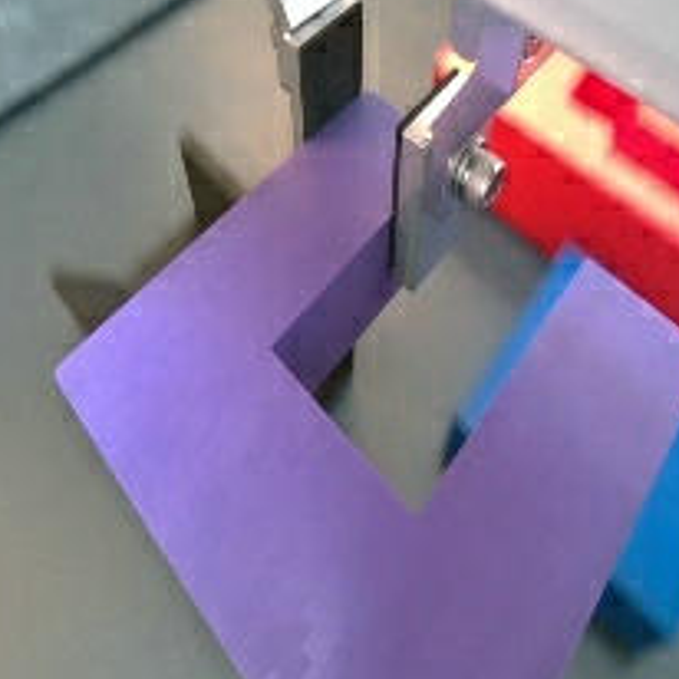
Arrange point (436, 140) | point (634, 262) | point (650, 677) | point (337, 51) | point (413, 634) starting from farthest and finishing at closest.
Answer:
point (634, 262), point (650, 677), point (337, 51), point (436, 140), point (413, 634)

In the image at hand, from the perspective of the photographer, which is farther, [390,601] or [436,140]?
[436,140]

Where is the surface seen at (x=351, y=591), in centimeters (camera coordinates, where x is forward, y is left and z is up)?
(9.4, -0.2, -3.4)

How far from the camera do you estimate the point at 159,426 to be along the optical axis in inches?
4.32

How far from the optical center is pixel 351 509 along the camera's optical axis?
10.1 centimetres

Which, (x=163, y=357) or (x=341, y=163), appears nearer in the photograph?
(x=163, y=357)

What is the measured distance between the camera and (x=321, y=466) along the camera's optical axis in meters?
0.105

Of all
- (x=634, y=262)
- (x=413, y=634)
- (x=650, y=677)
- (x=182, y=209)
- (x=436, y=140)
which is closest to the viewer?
(x=413, y=634)

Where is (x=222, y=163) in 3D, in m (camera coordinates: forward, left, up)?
(0.326, 0.075, 0.085)

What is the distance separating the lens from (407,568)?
0.315 feet

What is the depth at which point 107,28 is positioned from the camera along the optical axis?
36.3 cm

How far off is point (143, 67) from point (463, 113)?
0.318 m

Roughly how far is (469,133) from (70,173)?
28.6 cm

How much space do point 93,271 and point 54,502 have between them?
101mm

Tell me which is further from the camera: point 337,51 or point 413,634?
point 337,51

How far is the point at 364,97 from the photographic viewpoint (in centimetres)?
15.6

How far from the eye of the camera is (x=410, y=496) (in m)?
0.239

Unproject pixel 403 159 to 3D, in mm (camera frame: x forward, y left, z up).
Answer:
(121, -15, 32)

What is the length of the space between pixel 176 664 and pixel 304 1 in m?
0.191

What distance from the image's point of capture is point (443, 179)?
0.124 m

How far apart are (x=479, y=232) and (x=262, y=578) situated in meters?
0.243

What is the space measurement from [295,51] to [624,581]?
7.25 inches

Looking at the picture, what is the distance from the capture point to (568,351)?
0.115 meters
